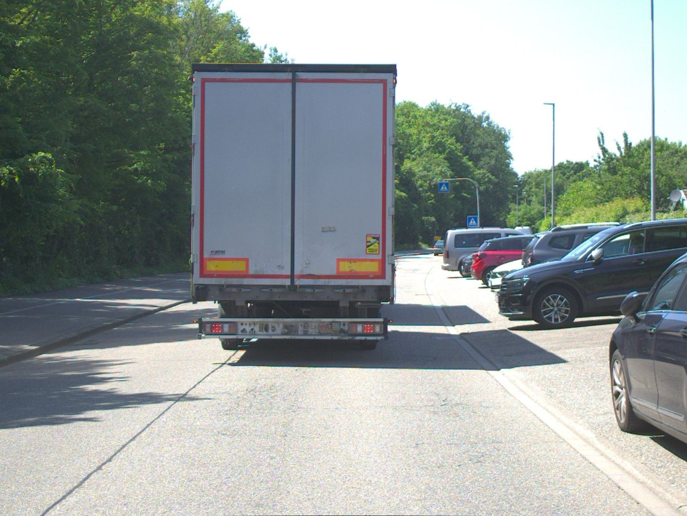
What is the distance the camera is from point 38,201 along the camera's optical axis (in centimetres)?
3876

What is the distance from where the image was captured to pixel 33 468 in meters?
10.1

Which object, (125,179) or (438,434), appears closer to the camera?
(438,434)

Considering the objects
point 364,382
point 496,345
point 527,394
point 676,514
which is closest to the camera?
point 676,514

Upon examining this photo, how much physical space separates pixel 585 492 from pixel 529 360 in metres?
9.86

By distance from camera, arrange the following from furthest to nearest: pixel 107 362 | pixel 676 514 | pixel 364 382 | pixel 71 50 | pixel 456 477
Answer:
1. pixel 71 50
2. pixel 107 362
3. pixel 364 382
4. pixel 456 477
5. pixel 676 514

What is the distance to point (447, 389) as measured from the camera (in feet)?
51.1

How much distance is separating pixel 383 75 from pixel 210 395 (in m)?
5.10

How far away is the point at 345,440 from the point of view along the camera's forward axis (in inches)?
449

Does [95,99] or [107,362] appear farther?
[95,99]

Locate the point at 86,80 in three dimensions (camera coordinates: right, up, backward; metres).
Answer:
(-8.76, 6.00, -50.07)

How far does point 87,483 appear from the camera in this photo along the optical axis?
947cm

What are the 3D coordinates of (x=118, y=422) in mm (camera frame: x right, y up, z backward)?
(-1939, -1405, -12662)

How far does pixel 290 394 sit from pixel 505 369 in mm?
4192

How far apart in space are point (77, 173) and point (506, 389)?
26.9 m

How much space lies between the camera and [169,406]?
13808 mm

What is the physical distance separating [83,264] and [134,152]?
7.71 meters

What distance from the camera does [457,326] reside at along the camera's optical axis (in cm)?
2691

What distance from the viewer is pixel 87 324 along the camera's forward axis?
89.1ft

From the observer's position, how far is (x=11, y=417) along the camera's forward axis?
13603mm

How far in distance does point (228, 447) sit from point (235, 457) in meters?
0.57

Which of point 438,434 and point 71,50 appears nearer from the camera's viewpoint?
point 438,434

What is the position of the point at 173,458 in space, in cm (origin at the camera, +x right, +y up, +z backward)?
(-120, -141, -1043)
